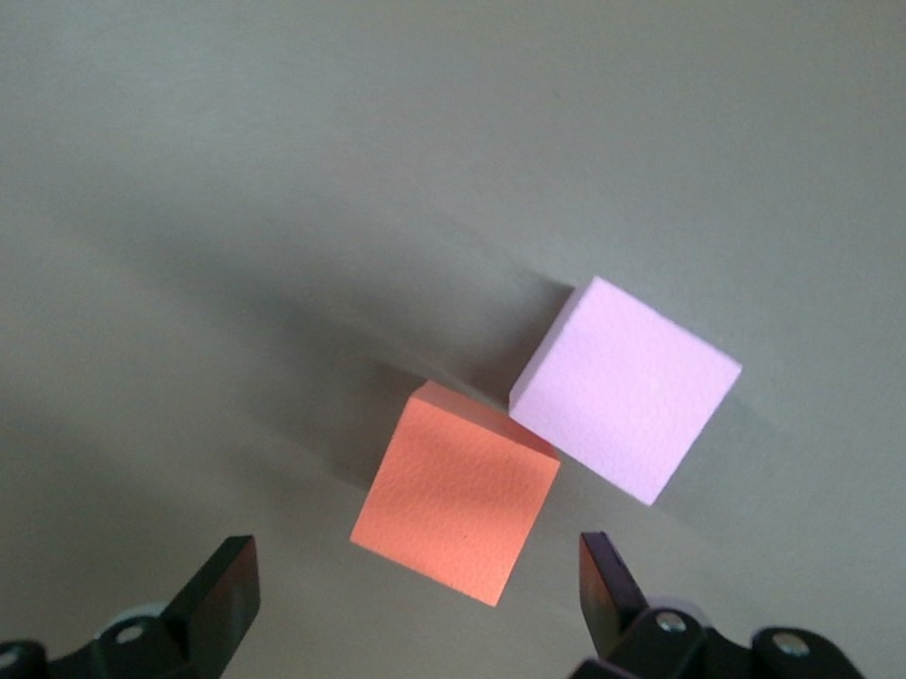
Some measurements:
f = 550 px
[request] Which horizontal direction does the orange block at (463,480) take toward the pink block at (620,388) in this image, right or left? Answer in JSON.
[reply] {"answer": "right"}
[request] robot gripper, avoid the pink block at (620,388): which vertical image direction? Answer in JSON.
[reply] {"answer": "down"}
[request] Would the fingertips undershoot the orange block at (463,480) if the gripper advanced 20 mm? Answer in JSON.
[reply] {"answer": true}
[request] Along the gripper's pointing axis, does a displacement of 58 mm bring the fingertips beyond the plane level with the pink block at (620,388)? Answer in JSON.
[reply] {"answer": true}
